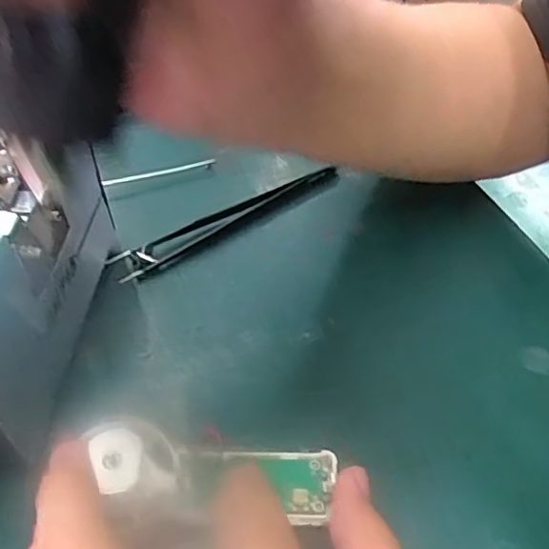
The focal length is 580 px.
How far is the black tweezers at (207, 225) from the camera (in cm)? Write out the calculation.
Edge pixels: (105, 266), (335, 167)
Actual size parallel to the image plane ≈ 12.8 cm
Apparent size = √((335 - 105)² + (266 - 167)²) = 250 px
Distance = focal length · actual size / apparent size = 580 · 12.8 / 250 = 29.7 cm
